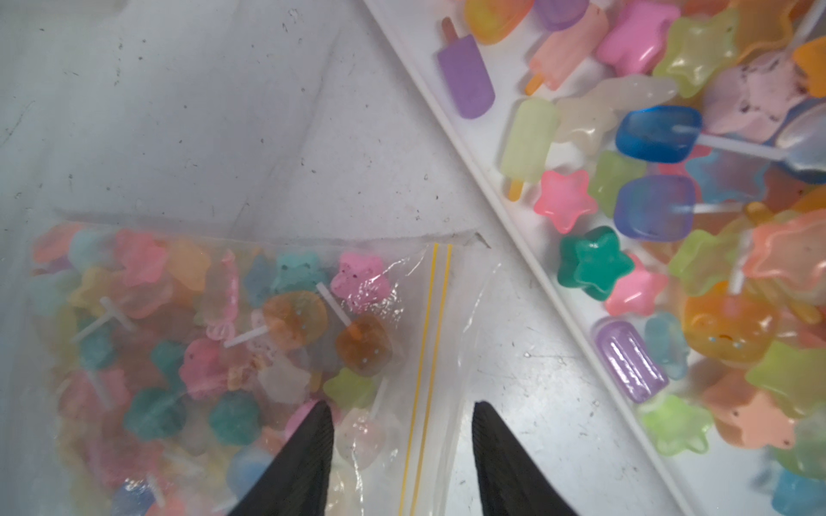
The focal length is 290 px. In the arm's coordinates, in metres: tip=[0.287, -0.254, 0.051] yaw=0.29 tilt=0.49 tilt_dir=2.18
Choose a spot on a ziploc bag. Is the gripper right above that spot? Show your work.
Ziploc bag: at (196, 337)
Going straight down, the gripper lands at: (419, 378)
Offset right in the image ≈ -0.093 m
Offset up in the image ≈ 0.016 m
Image right, in the arm's axes = (cos(yaw), sin(yaw)) = (cos(0.29), sin(0.29)) = (0.958, 0.286)
Image up, in the arm's axes = (-sin(yaw), cos(yaw)) = (-0.286, 0.958)
Move = offset right × image right + offset up × image up = -0.093 × (0.958, 0.286) + 0.016 × (-0.286, 0.958) = (-0.094, -0.011) m
Target = tip + move = (0.287, -0.254) + (-0.094, -0.011) = (0.193, -0.265) m
Distance to move = √((-0.094)² + (-0.011)²) = 0.095 m
Lined up (within 0.02 m)? 0.095 ≥ 0.02, so no
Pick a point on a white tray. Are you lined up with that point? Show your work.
White tray: at (710, 480)
Going straight down, the gripper lands at: (419, 378)
Offset right in the image ≈ 0.111 m
Offset up in the image ≈ -0.030 m
Image right, in the arm's axes = (cos(yaw), sin(yaw)) = (cos(0.29), sin(0.29)) = (0.958, 0.286)
Image up, in the arm's axes = (-sin(yaw), cos(yaw)) = (-0.286, 0.958)
Move = offset right × image right + offset up × image up = 0.111 × (0.958, 0.286) + (-0.030) × (-0.286, 0.958) = (0.115, 0.003) m
Target = tip + move = (0.287, -0.254) + (0.115, 0.003) = (0.402, -0.251) m
Distance to move = √(0.115² + 0.003²) = 0.115 m
Lined up (within 0.02 m)? 0.115 ≥ 0.02, so no
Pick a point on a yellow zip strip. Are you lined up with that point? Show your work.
Yellow zip strip: at (434, 244)
Going straight down, the gripper lands at: (419, 378)
Offset right in the image ≈ 0.007 m
Offset up in the image ≈ 0.054 m
Image right, in the arm's axes = (cos(yaw), sin(yaw)) = (cos(0.29), sin(0.29)) = (0.958, 0.286)
Image up, in the arm's axes = (-sin(yaw), cos(yaw)) = (-0.286, 0.958)
Move = offset right × image right + offset up × image up = 0.007 × (0.958, 0.286) + 0.054 × (-0.286, 0.958) = (-0.009, 0.054) m
Target = tip + move = (0.287, -0.254) + (-0.009, 0.054) = (0.278, -0.200) m
Distance to move = √((-0.009)² + 0.054²) = 0.055 m
Lined up (within 0.02 m)? 0.055 ≥ 0.02, so no
